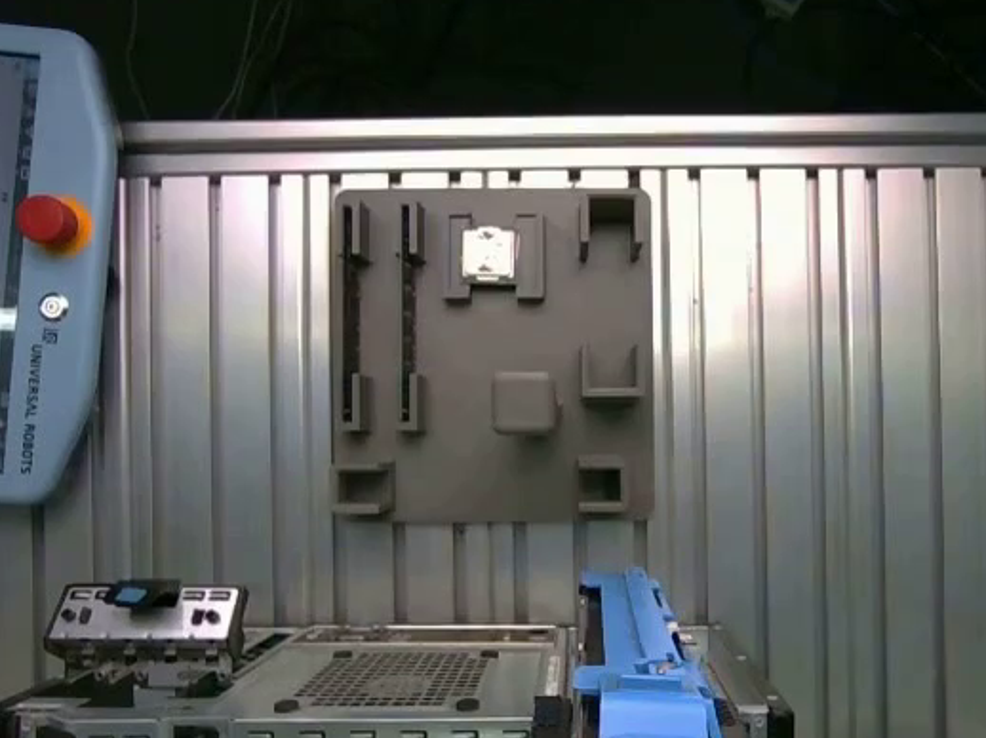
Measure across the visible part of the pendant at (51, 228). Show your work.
True span ≈ 28.7 cm
Edge pixels: (51, 31), (51, 493)
Apparent span = 493 - 31 = 462 px
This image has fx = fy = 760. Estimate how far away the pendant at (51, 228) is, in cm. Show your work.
Distance from the camera = focal length × true span / apparent span = 760 × 28.7 / 462 = 47.2 cm
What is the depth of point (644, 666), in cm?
15.4
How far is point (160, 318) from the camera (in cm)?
49.6
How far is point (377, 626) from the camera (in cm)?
47.8
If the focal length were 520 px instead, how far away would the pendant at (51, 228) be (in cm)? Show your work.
Distance from the camera = focal length × true span / apparent span = 520 × 28.7 / 462 = 32.3 cm
